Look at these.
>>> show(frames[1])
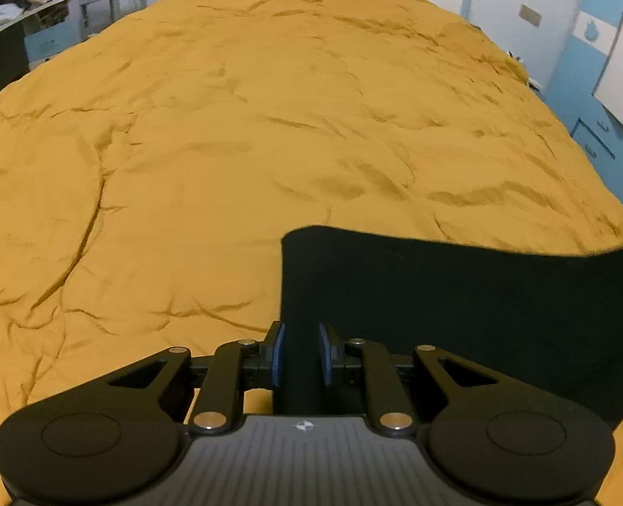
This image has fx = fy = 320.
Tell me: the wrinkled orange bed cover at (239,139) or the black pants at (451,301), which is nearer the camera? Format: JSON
{"answer": "black pants"}
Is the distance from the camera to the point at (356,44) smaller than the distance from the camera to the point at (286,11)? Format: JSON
{"answer": true}
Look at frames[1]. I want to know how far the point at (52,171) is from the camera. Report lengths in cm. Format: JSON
{"answer_cm": 26.9}
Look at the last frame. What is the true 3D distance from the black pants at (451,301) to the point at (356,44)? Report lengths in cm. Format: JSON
{"answer_cm": 75.6}
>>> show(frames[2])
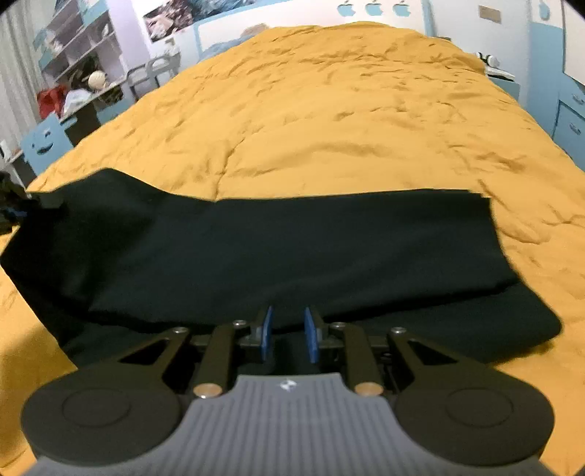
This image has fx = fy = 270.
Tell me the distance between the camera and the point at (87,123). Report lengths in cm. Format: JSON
{"answer_cm": 163.8}
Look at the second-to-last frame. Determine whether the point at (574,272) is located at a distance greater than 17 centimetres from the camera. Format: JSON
{"answer": true}
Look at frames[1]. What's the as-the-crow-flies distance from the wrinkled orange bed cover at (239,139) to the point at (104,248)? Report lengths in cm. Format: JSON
{"answer_cm": 19.1}
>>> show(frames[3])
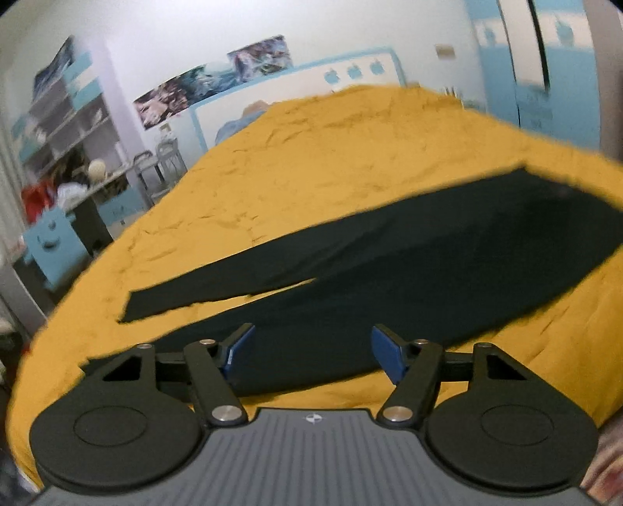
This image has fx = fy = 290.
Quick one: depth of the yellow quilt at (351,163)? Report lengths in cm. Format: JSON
{"answer_cm": 82.3}
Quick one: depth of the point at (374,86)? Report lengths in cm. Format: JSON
{"answer_cm": 150.6}
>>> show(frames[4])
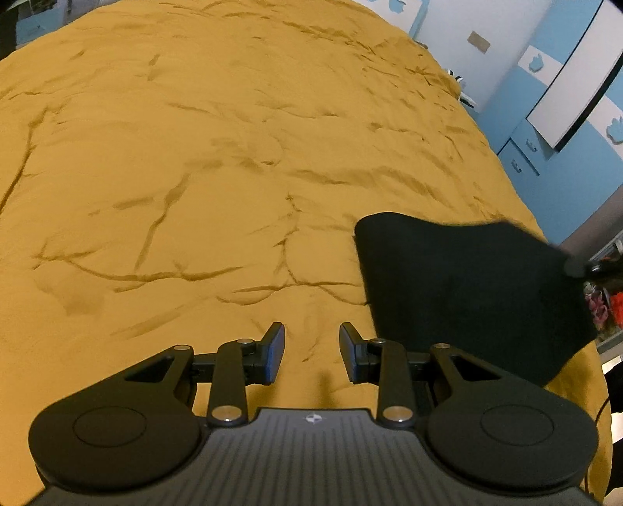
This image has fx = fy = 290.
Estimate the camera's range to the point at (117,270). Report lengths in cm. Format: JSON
{"answer_cm": 19.1}
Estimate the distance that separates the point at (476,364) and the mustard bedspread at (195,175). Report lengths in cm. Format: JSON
{"answer_cm": 29.0}
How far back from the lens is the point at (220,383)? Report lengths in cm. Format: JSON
{"answer_cm": 7.3}
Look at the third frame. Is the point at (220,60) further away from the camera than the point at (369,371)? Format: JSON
{"answer": true}
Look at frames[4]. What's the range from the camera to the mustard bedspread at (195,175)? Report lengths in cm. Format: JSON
{"answer_cm": 27.6}
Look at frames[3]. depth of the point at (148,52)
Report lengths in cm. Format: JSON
{"answer_cm": 149.5}
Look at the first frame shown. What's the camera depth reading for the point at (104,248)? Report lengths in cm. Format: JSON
{"answer_cm": 22.7}
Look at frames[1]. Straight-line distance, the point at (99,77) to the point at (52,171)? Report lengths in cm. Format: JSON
{"answer_cm": 27.8}
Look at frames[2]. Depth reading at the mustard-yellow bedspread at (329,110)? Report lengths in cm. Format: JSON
{"answer_cm": 47.8}
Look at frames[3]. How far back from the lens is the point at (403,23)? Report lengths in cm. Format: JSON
{"answer_cm": 153.7}
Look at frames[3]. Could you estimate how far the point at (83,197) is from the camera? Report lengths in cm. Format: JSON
{"answer_cm": 158.2}
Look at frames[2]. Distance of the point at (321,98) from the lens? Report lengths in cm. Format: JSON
{"answer_cm": 54.6}
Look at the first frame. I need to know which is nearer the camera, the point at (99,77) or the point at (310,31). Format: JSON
{"answer": "point at (99,77)"}
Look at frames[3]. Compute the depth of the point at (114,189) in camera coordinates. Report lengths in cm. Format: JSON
{"answer_cm": 168.6}
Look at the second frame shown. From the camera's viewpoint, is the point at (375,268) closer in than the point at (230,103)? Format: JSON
{"answer": true}
